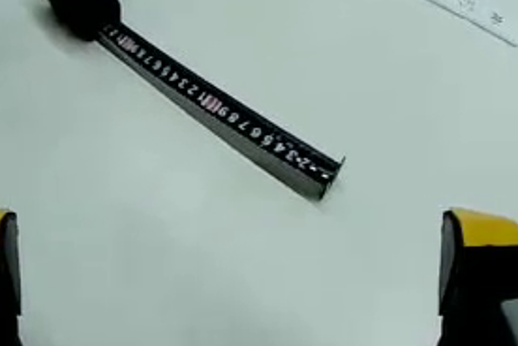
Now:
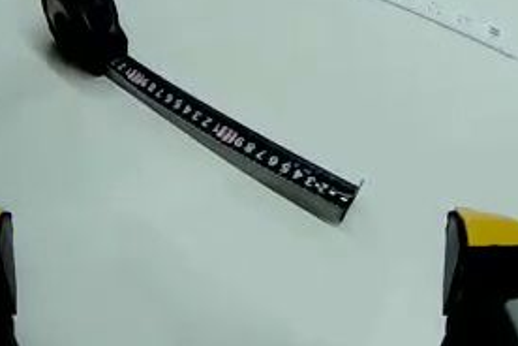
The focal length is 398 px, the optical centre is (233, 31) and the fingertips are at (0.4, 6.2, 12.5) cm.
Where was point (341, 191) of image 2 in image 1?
[322, 167]
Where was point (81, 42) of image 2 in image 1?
[74, 7]
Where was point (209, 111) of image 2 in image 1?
[195, 80]
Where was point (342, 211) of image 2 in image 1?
[323, 188]
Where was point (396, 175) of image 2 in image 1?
[383, 156]
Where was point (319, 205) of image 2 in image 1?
[300, 181]
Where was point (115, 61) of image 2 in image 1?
[107, 27]
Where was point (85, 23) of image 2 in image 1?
out of view
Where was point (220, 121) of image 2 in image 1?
[205, 89]
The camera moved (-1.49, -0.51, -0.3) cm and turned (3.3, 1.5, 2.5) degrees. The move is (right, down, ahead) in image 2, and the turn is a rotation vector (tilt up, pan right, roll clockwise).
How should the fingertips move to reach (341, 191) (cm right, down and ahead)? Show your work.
Same point in image 1: (322, 167)
Lens distortion: too large to triangulate
Depth ≈ 23.6 cm
Right of the camera ≈ 7.0 cm
Down from the camera ≈ 10.3 cm
Offset = (right, down, depth) − fingertips = (7.0, 10.3, 23.6) − (0.4, 6.2, 12.5) = (6.6, 4.1, 11.1) cm
Between the fingers? no
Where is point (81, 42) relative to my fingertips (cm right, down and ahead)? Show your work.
Same point in image 1: (74, 7)
Lens distortion: too large to triangulate
Depth ≈ 32.4 cm
Right of the camera ≈ -13.0 cm
Down from the camera ≈ 0.9 cm
Offset = (right, down, depth) − fingertips = (-13.0, 0.9, 32.4) − (0.4, 6.2, 12.5) = (-13.4, -5.3, 19.9) cm
Between the fingers? no
